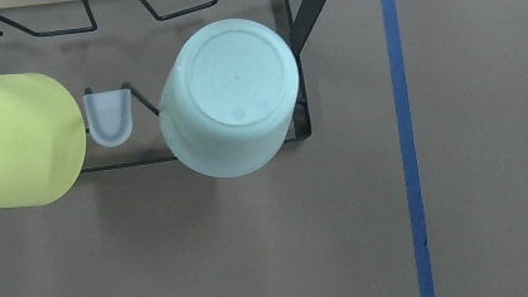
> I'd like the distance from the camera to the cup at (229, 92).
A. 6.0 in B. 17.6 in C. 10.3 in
C
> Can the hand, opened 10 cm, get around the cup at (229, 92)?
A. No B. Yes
B
